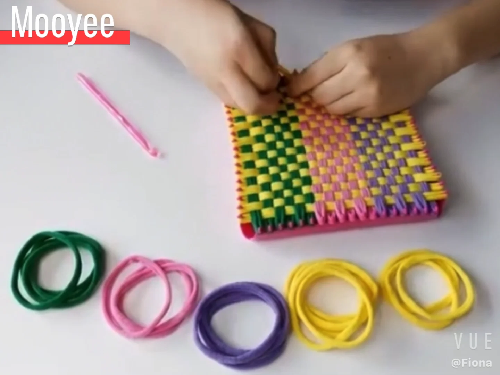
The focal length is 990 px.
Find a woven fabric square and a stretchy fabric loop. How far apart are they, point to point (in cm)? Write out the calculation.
Woven fabric square: pixel (329, 168), depth ≈ 87.1 cm
Stretchy fabric loop: pixel (240, 354), depth ≈ 77.4 cm
Difference across the image ≈ 16.6 cm
Depth difference = 87.1 - 77.4 = 9.7 cm
Distance = √(difference across the image² + depth difference²) = √(16.6² + 9.7²) = 19.2 cm
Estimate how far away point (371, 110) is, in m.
0.908
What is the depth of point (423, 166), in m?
0.874
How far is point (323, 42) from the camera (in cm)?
100.2
